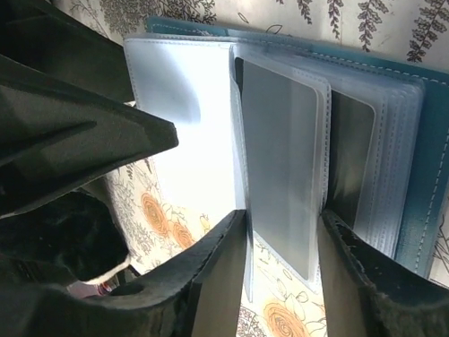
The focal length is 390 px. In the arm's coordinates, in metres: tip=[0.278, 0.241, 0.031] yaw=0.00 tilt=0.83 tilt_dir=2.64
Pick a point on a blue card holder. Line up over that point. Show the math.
Blue card holder: at (446, 100)
Spot straight below the gripper: (303, 202)
Error right in the picture ≈ 0.043 m
Error up in the picture ≈ 0.050 m
Picture right, in the arm's axes = (cos(yaw), sin(yaw)) = (cos(0.00), sin(0.00)) = (1.000, 0.000)
Picture up, in the arm's axes = (-sin(yaw), cos(yaw)) = (0.000, 1.000)
Move = error right · picture right + error up · picture up = 0.043 · (1.000, 0.000) + 0.050 · (0.000, 1.000) = (0.043, 0.050) m
Target = tip + move = (0.278, 0.241) + (0.043, 0.050) = (0.321, 0.291) m
Distance to move = √(0.043² + 0.050²) = 0.066 m
Lined up before the move (within 0.02 m)? 0.066 ≥ 0.02, so no
